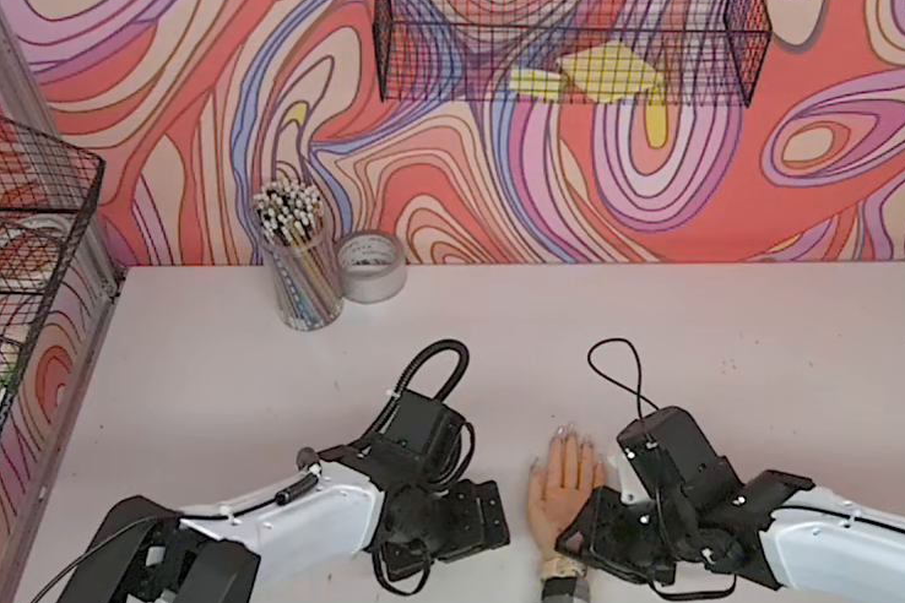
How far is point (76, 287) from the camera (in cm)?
119.8
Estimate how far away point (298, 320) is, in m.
1.150
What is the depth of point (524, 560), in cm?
96.3
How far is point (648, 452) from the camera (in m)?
0.724
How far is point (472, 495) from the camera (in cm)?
85.8
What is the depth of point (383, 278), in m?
1.180
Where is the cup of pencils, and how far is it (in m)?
(304, 266), 1.085 m
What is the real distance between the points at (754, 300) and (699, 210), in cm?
14.3
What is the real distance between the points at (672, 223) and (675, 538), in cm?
62.4
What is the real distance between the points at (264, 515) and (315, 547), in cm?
5.9
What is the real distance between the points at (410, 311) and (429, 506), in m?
0.457
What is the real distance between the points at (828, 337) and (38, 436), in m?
0.995
